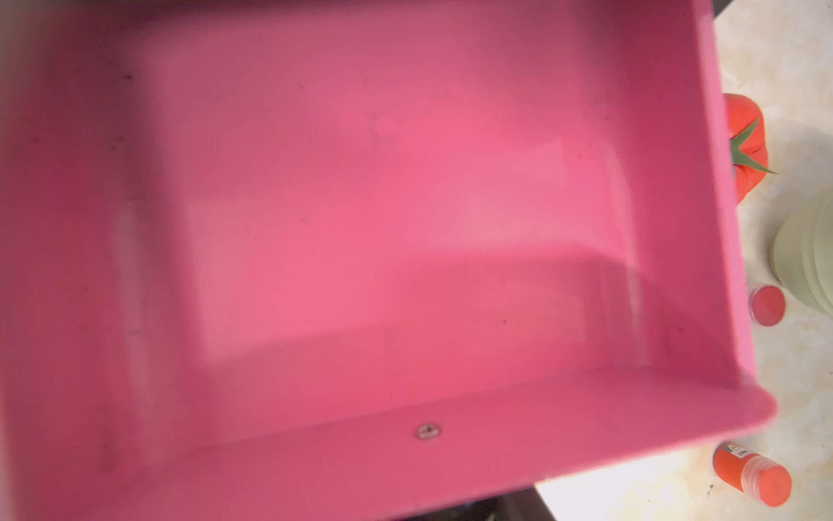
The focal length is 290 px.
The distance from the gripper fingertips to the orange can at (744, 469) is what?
~30.6 cm
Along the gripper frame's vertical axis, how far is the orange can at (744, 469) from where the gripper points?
down 14.8 cm
